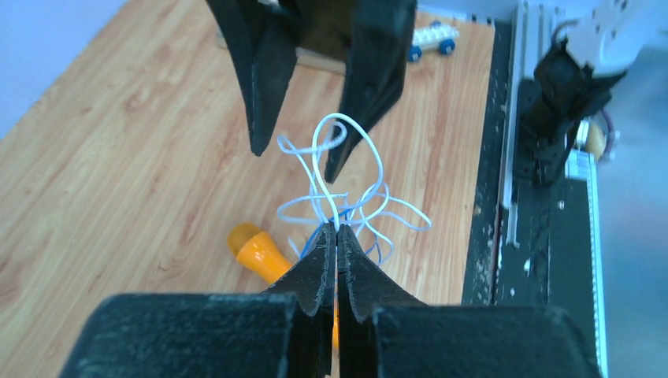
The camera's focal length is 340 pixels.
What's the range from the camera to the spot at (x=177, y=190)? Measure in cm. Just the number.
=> 48
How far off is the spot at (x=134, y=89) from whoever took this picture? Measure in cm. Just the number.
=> 56
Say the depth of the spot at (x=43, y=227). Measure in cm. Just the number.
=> 45
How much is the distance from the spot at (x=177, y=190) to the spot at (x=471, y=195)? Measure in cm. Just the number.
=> 42
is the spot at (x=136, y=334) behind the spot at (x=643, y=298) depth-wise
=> no
